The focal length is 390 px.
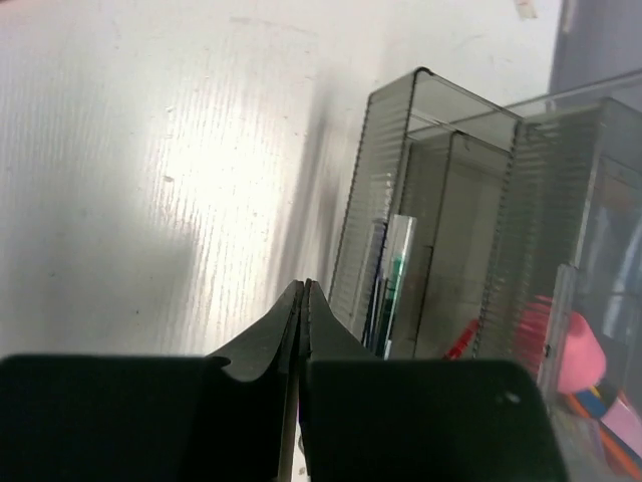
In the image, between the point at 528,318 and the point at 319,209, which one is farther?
the point at 319,209

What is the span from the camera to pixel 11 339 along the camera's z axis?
0.231 m

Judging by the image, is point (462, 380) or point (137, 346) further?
point (137, 346)

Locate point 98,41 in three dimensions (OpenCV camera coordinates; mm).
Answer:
(-135, -124, 235)

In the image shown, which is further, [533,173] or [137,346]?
[137,346]

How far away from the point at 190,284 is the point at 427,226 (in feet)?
0.604

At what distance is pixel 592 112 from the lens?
19.9 centimetres

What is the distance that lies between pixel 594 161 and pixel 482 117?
0.260 feet

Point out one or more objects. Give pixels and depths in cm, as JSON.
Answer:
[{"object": "green pen", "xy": [398, 276], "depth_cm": 25.9}]

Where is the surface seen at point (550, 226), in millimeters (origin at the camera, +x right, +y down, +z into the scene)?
(127, -11, 216)

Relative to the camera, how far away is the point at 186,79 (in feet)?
0.845

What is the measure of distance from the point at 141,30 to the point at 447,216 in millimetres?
245

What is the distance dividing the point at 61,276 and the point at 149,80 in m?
0.134

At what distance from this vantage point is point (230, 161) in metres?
0.274

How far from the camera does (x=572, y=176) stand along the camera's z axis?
0.206 m

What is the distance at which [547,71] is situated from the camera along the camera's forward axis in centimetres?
39.0

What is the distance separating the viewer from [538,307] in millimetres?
218

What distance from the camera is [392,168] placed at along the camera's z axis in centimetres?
20.8
